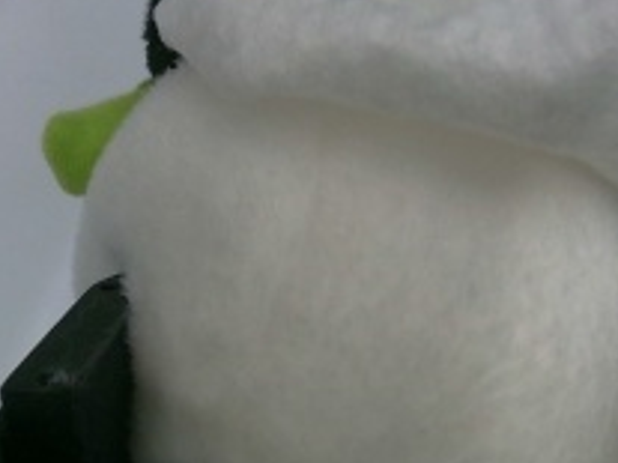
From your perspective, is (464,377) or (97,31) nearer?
(464,377)

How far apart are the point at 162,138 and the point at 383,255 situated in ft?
0.108

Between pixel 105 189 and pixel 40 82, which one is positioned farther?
pixel 40 82

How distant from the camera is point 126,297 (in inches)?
3.35

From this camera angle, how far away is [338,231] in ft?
0.231

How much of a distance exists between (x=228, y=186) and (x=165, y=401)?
0.027m

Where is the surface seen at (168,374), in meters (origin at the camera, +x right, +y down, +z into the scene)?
(-0.017, 0.017, 0.078)

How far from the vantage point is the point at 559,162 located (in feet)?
0.235

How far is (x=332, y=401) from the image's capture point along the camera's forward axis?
2.68 inches

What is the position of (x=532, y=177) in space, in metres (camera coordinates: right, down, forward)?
(0.024, -0.006, 0.070)

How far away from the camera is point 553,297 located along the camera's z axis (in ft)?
0.224

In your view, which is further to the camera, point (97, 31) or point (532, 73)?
point (97, 31)

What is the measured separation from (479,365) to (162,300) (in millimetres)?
38

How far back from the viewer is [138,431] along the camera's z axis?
0.080 meters

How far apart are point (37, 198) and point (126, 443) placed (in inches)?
7.03

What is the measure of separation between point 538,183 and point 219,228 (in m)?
0.036

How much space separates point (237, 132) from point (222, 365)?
0.089 ft

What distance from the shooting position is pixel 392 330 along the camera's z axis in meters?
0.067

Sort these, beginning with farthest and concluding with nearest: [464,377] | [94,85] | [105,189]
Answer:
1. [94,85]
2. [105,189]
3. [464,377]

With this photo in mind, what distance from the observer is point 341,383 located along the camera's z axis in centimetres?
6.8

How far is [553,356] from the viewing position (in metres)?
0.068

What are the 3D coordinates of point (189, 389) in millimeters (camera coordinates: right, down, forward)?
(-14, 19, 76)

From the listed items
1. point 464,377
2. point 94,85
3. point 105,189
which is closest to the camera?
point 464,377
